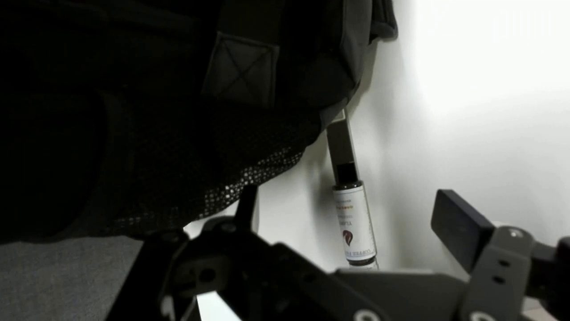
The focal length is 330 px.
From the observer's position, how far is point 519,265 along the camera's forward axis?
91mm

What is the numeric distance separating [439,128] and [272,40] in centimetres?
14.5

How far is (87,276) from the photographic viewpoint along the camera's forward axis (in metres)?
0.249

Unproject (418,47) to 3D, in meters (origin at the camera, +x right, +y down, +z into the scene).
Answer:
(0.099, -0.086, 0.247)

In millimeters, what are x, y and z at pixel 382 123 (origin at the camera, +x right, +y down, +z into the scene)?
(76, -30, 258)

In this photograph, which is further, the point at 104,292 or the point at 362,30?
the point at 104,292

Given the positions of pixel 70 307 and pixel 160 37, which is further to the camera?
pixel 70 307

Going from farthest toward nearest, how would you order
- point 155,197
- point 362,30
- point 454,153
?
point 454,153
point 362,30
point 155,197

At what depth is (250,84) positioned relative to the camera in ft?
0.625

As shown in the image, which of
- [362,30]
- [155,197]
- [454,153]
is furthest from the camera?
[454,153]

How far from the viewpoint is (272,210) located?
291 mm

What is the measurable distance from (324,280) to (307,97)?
0.139 metres

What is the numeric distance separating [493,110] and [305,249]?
18.1 cm

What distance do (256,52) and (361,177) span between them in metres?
0.136

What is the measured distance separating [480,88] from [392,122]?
0.064m

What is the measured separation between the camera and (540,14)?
0.732ft

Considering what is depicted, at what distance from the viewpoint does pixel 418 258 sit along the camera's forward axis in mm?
257

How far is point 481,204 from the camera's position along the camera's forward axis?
0.790 ft

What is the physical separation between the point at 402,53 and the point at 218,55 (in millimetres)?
150

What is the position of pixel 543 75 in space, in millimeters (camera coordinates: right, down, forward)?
(176, -60, 225)

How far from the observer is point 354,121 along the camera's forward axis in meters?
0.265

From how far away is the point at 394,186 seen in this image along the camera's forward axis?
25.8 cm

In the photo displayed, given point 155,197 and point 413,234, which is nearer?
point 155,197
